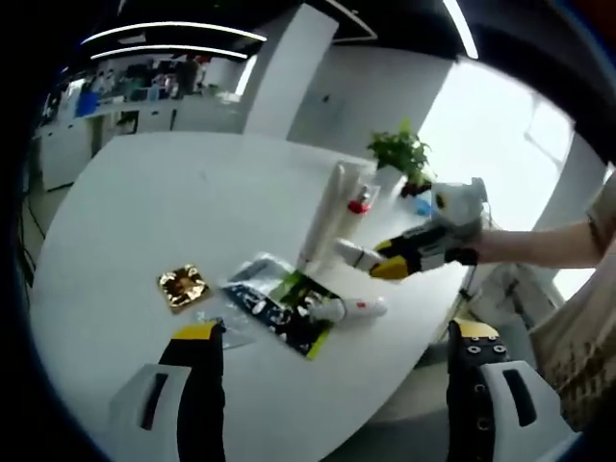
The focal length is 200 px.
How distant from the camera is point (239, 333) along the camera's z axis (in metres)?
0.20

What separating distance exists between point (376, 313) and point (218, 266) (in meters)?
0.25

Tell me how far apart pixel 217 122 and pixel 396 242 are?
114.4 centimetres

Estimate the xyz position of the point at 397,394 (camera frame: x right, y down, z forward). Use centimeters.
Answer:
(10.0, 22.7, 21.8)

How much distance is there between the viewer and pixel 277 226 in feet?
1.32

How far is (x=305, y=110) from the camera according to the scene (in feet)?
9.51

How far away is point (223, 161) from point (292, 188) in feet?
0.84

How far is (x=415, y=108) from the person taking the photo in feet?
6.53

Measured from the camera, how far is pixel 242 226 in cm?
36.0

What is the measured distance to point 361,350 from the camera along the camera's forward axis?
9.73 inches

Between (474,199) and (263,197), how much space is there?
17.22 inches

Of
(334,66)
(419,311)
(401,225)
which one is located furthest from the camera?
(334,66)

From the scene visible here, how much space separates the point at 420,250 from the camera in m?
0.25

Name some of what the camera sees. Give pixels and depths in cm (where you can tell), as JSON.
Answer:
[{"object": "clear sachet", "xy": [230, 331]}, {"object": "gold foil sachet", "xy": [181, 288], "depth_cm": 20.9}, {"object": "potted plant", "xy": [399, 159], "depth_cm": 91.0}, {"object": "desk", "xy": [125, 212]}]

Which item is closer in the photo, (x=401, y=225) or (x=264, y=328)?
(x=264, y=328)

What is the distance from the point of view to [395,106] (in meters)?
2.14

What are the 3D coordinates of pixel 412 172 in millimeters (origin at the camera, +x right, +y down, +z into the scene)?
(434, -329, 954)

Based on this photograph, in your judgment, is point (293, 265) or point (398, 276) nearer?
point (398, 276)
